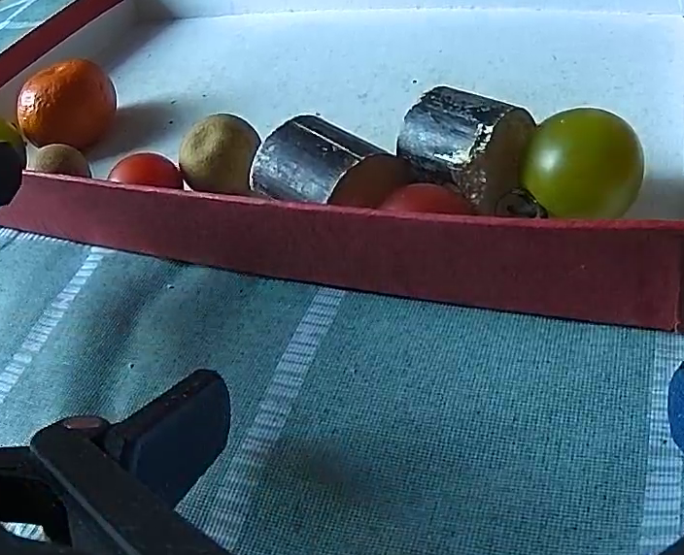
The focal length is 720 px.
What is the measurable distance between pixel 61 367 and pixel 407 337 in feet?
0.334

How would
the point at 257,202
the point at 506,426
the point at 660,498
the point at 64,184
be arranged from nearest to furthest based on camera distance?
the point at 660,498
the point at 506,426
the point at 257,202
the point at 64,184

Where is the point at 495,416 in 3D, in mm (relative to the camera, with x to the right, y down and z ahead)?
(34, 32, 161)

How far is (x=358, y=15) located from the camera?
1.100 ft

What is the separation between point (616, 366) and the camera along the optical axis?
0.531 feet

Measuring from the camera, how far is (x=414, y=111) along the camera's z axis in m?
0.203

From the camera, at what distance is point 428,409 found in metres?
0.166

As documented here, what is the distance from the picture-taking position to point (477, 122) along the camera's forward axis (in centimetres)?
18.9

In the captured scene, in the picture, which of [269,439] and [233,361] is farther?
[233,361]

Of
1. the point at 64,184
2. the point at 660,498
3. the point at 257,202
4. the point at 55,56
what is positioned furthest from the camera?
the point at 55,56

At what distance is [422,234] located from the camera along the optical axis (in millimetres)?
169

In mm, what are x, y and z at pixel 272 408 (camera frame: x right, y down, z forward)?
(-17, 32, 176)

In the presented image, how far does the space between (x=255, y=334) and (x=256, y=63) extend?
0.164 meters

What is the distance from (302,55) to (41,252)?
14.4 centimetres

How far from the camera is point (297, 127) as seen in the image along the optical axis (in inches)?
8.01

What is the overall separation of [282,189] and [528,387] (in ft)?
0.278

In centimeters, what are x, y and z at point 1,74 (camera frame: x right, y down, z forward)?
(-17.2, -9.5, 32.3)

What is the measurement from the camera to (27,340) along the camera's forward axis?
21.5 cm

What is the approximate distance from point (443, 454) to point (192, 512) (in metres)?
0.058

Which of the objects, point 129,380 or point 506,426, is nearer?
point 506,426

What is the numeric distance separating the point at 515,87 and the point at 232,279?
0.424ft

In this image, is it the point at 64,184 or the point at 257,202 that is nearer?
the point at 257,202

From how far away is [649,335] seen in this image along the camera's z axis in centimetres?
16.5
